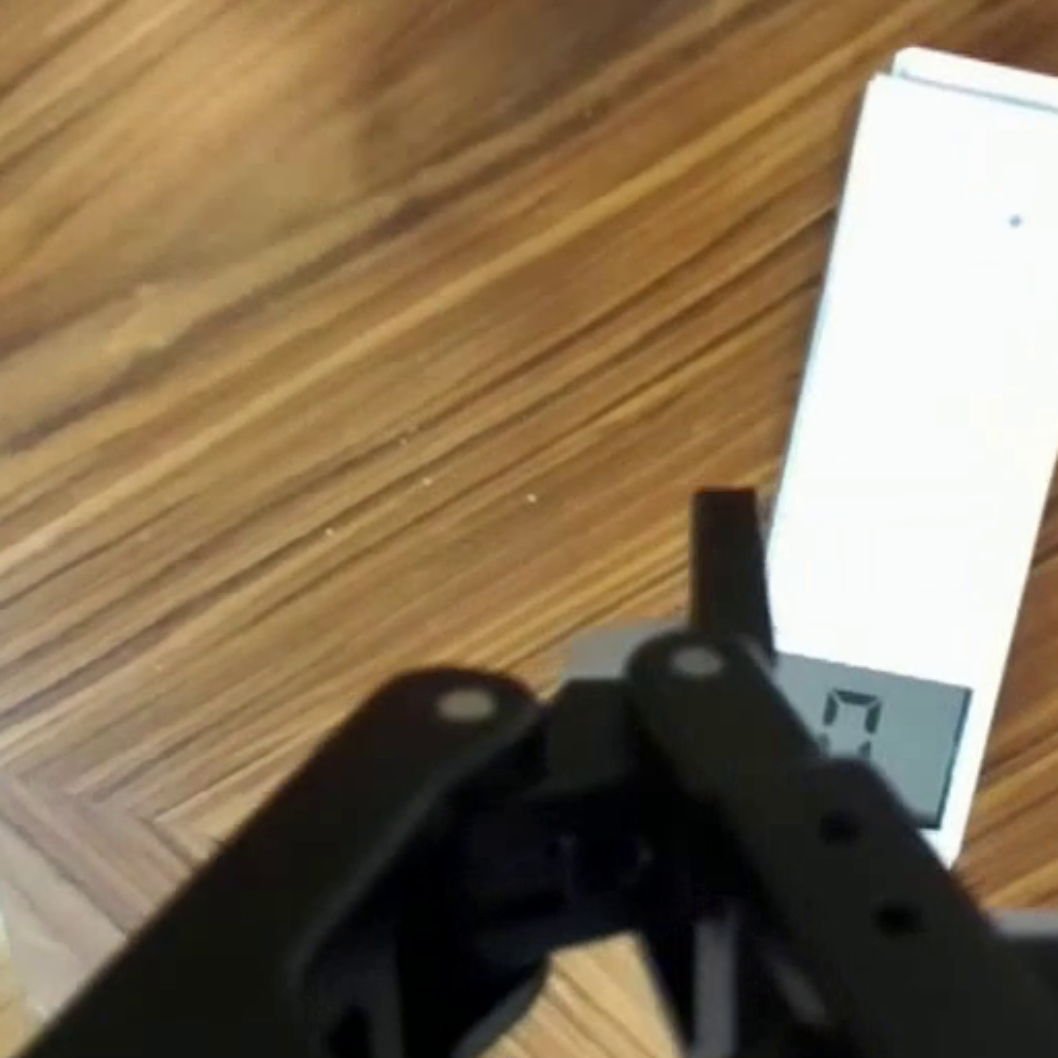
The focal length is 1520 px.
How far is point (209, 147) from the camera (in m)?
0.255
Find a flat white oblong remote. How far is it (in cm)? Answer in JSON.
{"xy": [947, 399], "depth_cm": 25.2}
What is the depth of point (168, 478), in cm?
26.3
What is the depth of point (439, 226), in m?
0.258
